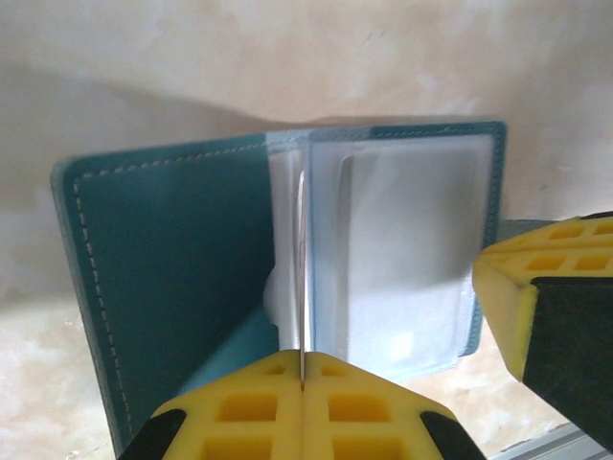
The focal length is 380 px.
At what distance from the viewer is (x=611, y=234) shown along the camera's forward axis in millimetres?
114

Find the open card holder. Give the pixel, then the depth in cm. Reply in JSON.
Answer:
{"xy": [173, 269], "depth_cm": 10.2}

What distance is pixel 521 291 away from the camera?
105mm

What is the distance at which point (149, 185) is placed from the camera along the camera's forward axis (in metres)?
0.096

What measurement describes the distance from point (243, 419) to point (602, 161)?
190 millimetres

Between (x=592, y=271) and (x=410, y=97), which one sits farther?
(x=410, y=97)

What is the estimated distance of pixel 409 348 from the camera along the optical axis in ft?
0.487

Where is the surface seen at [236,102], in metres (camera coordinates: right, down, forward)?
(-0.020, -0.040, 0.115)

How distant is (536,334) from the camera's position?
0.106 meters

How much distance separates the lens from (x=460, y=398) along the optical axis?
0.618 ft

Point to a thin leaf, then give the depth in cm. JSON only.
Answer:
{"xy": [299, 269], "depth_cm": 12.6}

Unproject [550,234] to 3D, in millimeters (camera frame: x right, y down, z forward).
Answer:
(88, 0, 131)

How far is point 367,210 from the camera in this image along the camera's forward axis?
12.5 cm

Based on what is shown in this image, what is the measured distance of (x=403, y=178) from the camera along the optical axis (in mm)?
126

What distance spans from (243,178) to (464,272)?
0.094 meters

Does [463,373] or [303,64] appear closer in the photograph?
[303,64]

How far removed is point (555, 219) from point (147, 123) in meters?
0.175

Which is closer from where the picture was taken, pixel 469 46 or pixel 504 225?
pixel 469 46

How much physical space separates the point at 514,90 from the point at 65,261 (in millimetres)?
170
